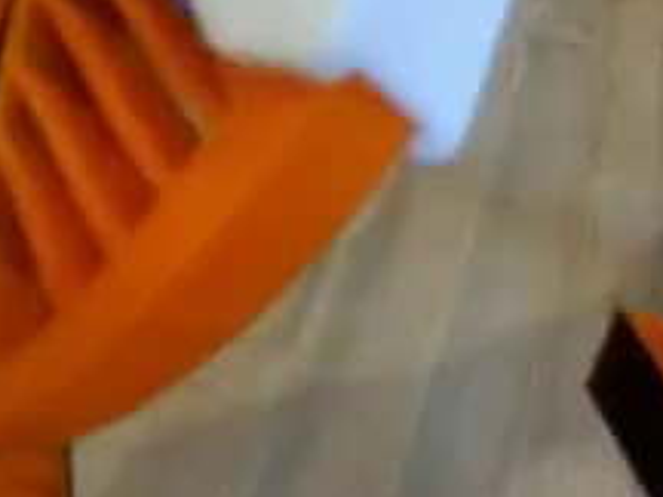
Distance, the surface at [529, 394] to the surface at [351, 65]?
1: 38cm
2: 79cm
1

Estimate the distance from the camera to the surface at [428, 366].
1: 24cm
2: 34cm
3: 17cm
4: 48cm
4

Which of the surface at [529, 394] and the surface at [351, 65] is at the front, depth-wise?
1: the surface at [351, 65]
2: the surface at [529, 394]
1

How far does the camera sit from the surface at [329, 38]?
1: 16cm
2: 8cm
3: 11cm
3

